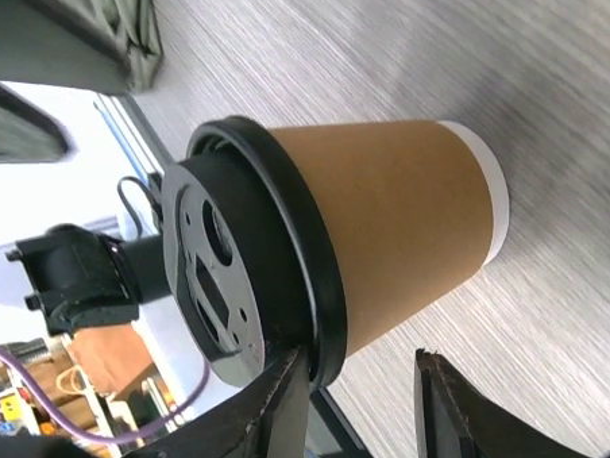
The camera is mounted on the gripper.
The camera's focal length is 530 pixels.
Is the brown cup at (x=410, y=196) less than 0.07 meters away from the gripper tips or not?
yes
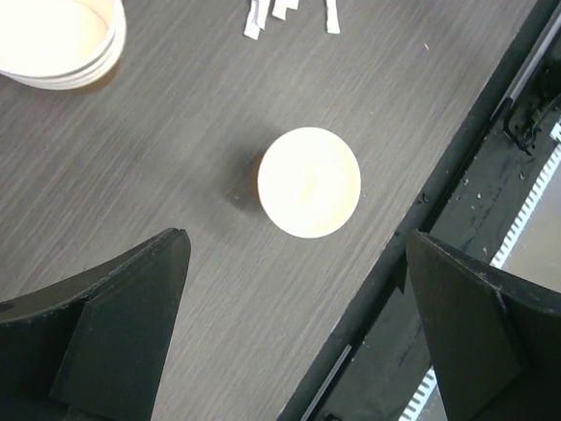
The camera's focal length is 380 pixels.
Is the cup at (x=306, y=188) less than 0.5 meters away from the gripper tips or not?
yes
